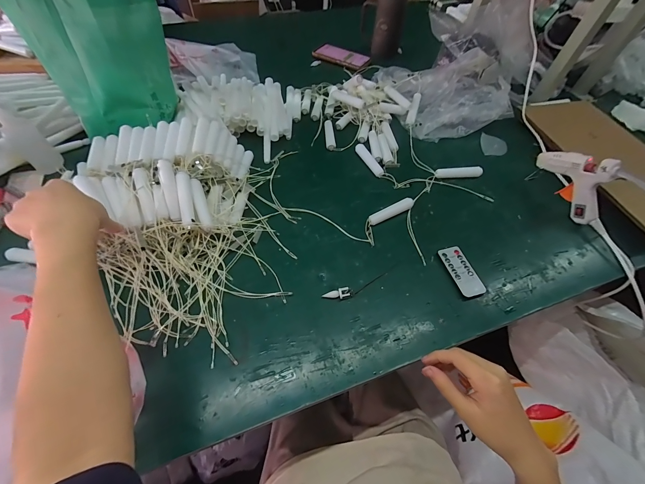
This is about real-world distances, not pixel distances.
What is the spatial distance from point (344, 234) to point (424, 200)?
0.564 feet

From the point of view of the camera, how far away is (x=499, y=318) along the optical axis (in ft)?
1.301

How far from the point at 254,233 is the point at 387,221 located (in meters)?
0.230

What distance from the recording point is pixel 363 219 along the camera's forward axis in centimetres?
48.3

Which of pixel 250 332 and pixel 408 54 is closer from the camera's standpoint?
pixel 250 332

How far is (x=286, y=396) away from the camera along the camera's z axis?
0.329m

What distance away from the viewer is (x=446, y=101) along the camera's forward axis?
25.20 inches

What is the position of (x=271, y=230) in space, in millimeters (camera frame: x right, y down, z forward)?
(-85, -20, 460)

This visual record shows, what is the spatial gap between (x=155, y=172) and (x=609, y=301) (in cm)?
87.8

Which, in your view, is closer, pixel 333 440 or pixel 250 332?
pixel 250 332

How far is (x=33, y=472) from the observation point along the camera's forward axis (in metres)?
0.183

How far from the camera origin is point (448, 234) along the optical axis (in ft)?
1.589

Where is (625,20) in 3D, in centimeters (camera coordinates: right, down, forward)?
(78.5, -57.3, 71.8)

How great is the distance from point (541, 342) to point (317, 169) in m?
0.618

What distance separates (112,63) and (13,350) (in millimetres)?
467

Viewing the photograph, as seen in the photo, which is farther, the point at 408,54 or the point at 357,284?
the point at 408,54

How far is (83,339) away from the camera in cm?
23.0

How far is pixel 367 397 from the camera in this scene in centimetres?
57.3

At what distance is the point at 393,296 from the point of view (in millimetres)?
408

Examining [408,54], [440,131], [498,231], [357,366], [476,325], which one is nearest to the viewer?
[357,366]

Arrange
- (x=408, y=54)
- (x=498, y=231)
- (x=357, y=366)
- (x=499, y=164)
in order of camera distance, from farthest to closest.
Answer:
1. (x=408, y=54)
2. (x=499, y=164)
3. (x=498, y=231)
4. (x=357, y=366)

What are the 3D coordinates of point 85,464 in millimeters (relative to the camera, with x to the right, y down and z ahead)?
(-162, 153, 190)

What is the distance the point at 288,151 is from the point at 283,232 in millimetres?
204
